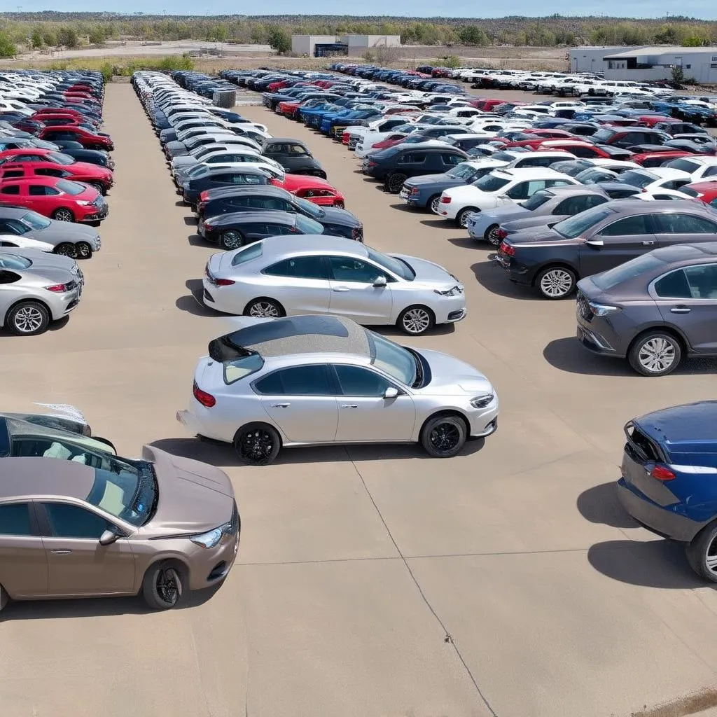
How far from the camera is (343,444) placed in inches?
397

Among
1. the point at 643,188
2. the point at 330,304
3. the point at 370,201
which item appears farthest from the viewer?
the point at 370,201

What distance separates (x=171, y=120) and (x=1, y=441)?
107 feet

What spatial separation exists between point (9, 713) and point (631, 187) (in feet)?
59.2

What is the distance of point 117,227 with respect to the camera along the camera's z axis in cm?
2216

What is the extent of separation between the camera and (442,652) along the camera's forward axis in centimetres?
686

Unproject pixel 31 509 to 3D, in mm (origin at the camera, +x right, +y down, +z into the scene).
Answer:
(-2424, 1120, 6988)

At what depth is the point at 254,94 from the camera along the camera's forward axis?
65.6m

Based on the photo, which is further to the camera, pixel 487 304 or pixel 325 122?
pixel 325 122

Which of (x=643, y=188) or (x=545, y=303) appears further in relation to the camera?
(x=643, y=188)

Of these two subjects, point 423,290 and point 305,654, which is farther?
point 423,290

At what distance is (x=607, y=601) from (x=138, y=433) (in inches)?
214

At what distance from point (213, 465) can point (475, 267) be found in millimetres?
10350

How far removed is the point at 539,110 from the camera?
4600 cm

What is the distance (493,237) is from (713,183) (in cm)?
580

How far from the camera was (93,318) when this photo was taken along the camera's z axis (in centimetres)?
1498

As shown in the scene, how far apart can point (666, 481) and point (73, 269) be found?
10.3 m

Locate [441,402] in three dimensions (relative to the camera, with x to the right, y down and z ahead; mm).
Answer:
(874, 468, 9922)

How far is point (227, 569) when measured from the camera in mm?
7527

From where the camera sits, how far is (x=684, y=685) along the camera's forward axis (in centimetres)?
656

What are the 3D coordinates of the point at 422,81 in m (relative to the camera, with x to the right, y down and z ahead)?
(4.65, -20.09, 68.31)

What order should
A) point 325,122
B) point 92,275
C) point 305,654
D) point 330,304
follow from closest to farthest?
1. point 305,654
2. point 330,304
3. point 92,275
4. point 325,122

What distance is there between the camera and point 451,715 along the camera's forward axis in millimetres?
6242
